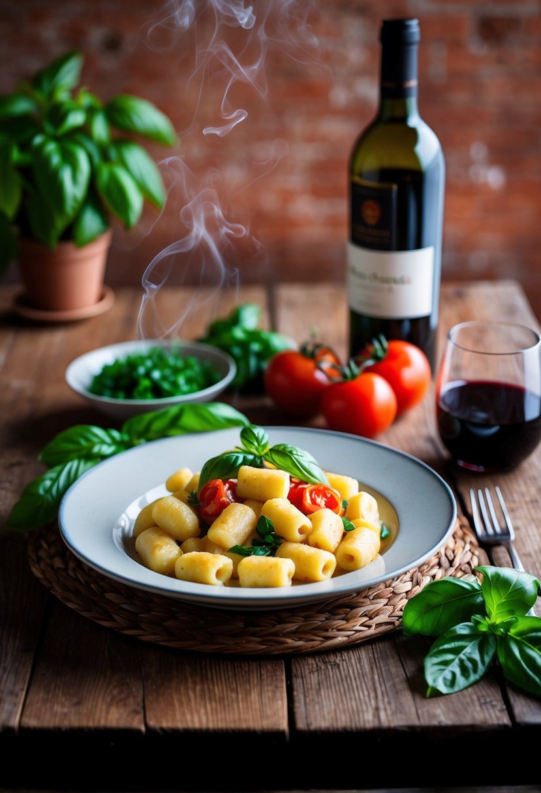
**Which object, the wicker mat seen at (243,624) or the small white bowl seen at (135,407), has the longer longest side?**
wicker mat

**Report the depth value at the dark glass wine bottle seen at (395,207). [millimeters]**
1127

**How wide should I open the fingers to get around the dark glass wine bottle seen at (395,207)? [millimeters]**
79

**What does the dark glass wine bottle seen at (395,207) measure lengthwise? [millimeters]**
272

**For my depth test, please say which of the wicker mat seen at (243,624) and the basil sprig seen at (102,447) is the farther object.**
basil sprig

